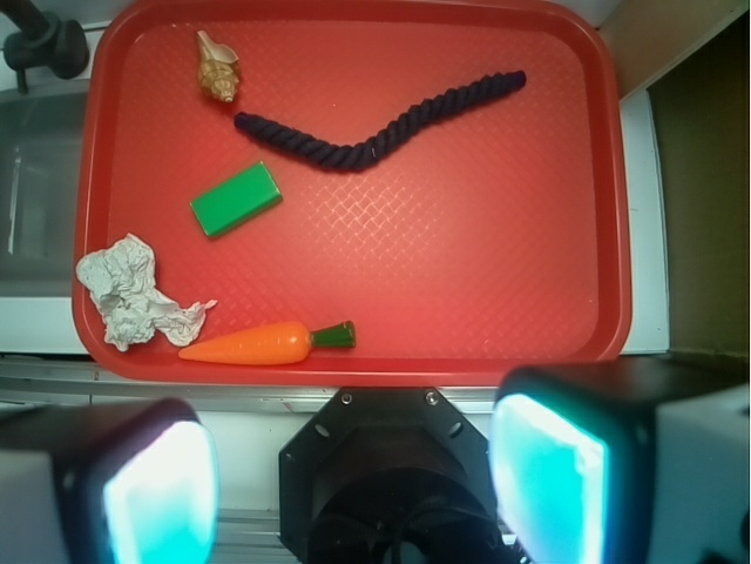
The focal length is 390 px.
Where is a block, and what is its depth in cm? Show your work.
Position in the image: (236, 197)
Edges: (198, 222), (272, 179)
Span in pixels = sqrt((272 - 198)^2 + (222 - 179)^2) = 86 px
Actual span: about 6.2 cm
Distance from the camera = focal length * actual span / span in pixels = 390 * 6.2 / 86 = 28.1 cm
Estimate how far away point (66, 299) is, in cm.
28.6
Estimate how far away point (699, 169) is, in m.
0.282
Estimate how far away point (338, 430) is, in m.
0.270
